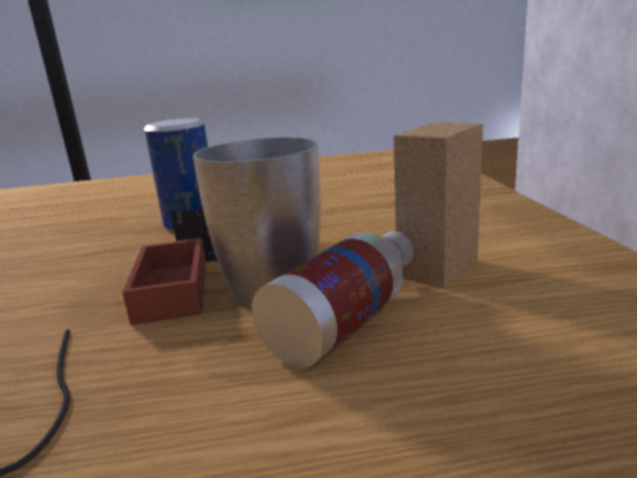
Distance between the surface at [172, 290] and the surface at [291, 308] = 125 mm
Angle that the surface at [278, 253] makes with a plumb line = 7 deg
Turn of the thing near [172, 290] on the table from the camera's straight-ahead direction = 8 deg
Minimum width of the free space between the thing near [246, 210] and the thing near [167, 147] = 146 mm
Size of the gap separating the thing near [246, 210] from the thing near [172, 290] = 18 mm
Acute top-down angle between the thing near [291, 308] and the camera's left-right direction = 53 deg
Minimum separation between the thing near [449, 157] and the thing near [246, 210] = 59 mm
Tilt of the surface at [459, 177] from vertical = 0 deg
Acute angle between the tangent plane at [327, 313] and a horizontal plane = 66 deg
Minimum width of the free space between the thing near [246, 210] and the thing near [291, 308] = 12 mm
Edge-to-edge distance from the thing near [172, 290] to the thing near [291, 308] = 75 mm
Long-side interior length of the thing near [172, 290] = 90 mm
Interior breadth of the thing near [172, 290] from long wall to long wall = 45 mm
